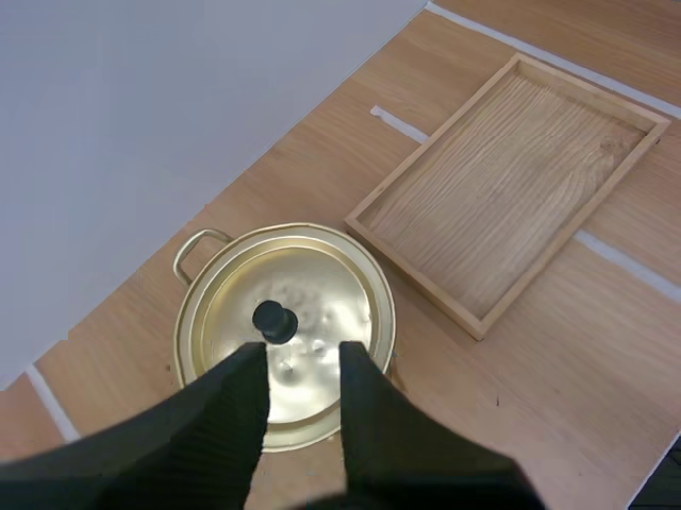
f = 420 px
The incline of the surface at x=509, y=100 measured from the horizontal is 1 deg.
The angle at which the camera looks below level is 63 deg.
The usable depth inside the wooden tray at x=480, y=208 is 16mm.
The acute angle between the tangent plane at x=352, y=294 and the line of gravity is 83 deg.
